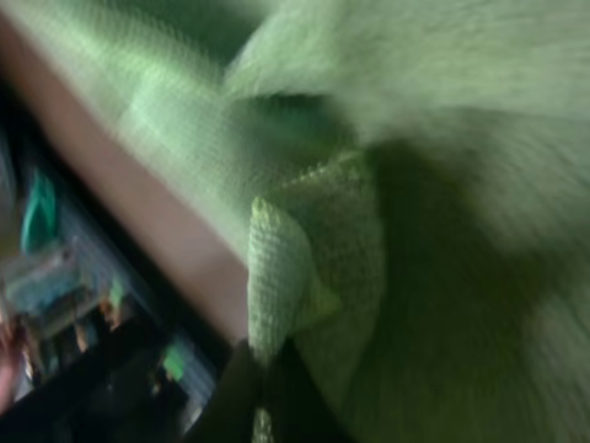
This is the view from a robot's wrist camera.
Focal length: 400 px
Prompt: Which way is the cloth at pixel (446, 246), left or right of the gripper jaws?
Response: Right

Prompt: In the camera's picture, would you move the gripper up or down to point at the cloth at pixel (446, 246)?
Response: Up

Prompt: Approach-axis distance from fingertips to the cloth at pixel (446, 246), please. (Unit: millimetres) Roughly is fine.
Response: 31 mm

